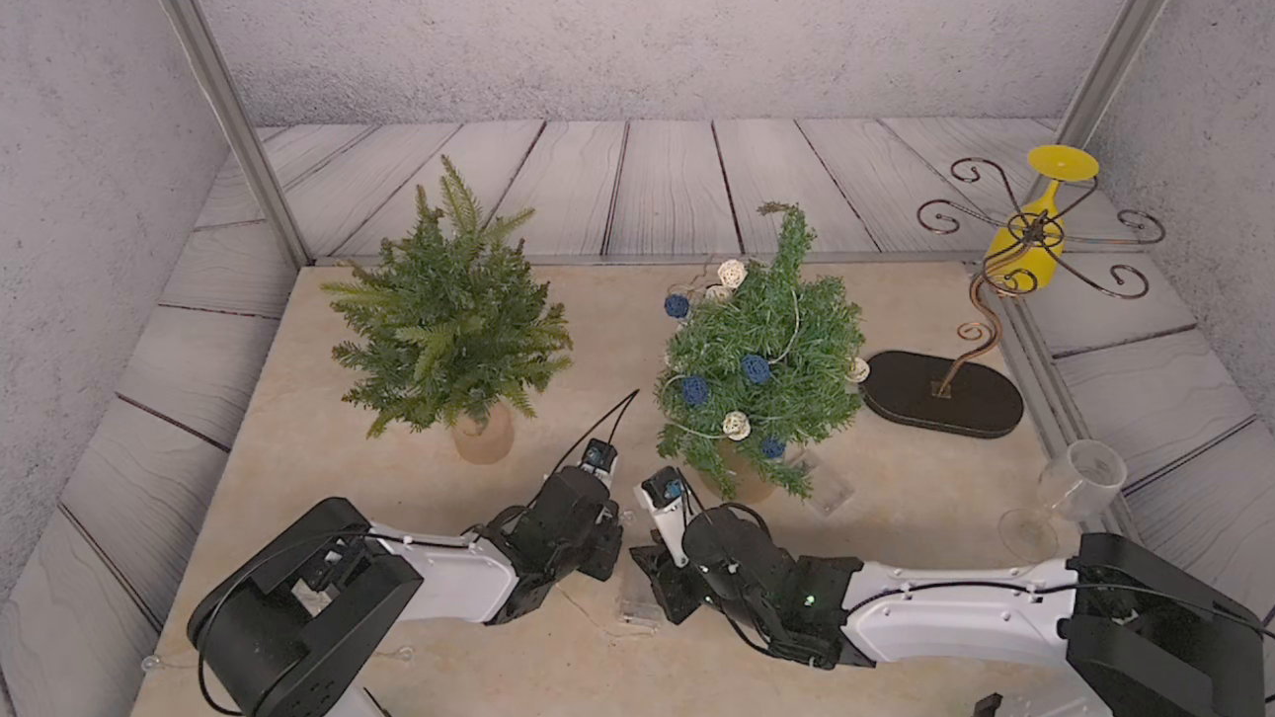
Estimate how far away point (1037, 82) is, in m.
1.035
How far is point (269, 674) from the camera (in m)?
0.444
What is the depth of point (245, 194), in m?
1.124
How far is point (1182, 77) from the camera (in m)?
0.895
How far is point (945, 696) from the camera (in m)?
0.803
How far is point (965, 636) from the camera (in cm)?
52.1
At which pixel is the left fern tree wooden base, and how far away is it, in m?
(483, 431), 0.974 m
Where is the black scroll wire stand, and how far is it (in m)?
(1035, 242), 0.823 m
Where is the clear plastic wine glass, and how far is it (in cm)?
(1092, 471), 78.1 cm
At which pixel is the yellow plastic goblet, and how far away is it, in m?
(1025, 252), 0.840 m
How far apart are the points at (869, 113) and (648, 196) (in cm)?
34.8
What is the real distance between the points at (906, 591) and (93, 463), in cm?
79.6
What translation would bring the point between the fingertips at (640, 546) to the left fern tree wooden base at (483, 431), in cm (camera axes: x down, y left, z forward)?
-10.8, 20.0, 13.8
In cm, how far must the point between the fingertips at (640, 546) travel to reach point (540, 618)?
15.2
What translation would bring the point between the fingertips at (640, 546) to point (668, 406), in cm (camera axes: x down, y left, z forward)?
-15.8, -3.1, -0.4
